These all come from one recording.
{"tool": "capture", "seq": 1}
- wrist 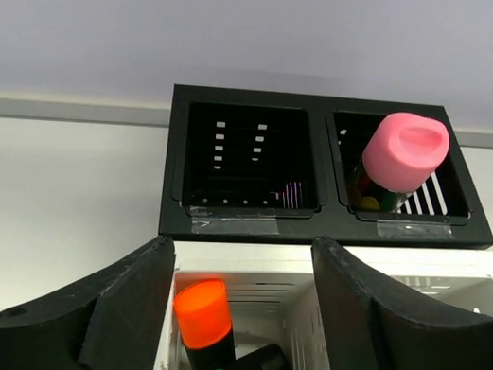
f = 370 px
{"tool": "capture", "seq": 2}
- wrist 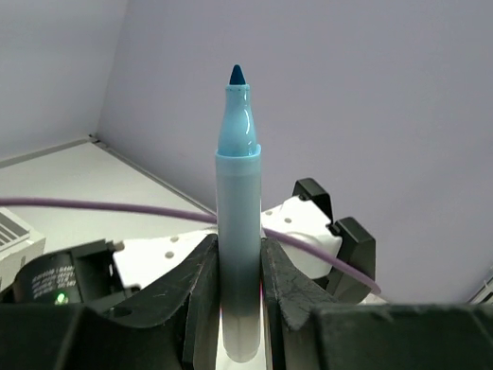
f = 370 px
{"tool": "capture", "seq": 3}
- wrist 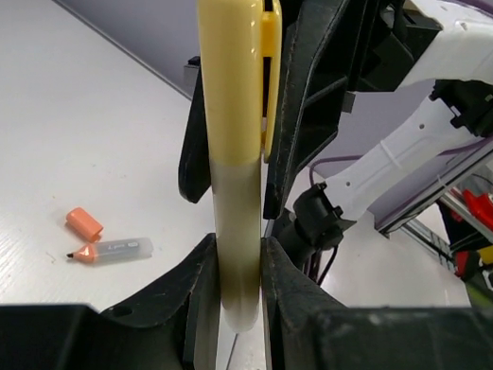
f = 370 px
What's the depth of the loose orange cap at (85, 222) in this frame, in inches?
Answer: About 17.4 in.
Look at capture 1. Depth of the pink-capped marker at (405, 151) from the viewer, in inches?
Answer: I'd say 8.2 in.
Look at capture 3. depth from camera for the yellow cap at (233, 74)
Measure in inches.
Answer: It's roughly 3.5 in from the lens.
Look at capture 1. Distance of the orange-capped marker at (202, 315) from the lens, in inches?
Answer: Its depth is about 6.9 in.
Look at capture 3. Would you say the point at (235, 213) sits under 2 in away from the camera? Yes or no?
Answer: No
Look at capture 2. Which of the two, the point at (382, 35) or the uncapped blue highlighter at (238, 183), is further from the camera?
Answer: The point at (382, 35), I'd say.
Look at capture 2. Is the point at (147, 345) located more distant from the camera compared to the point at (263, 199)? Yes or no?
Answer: No
